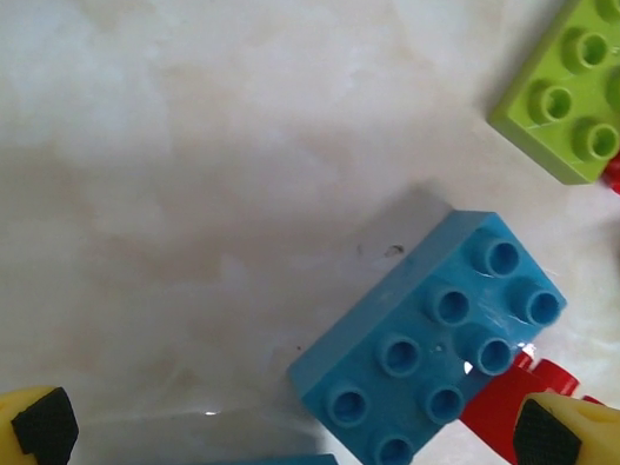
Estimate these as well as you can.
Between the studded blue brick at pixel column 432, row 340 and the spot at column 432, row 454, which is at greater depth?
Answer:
the spot at column 432, row 454
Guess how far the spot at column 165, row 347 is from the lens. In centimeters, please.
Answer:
11.6cm
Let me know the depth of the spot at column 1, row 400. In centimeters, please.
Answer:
8.0cm
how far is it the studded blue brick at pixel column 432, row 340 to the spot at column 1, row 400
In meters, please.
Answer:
0.090m
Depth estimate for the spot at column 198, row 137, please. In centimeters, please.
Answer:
11.5cm
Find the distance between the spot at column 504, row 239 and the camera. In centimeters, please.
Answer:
10.6cm
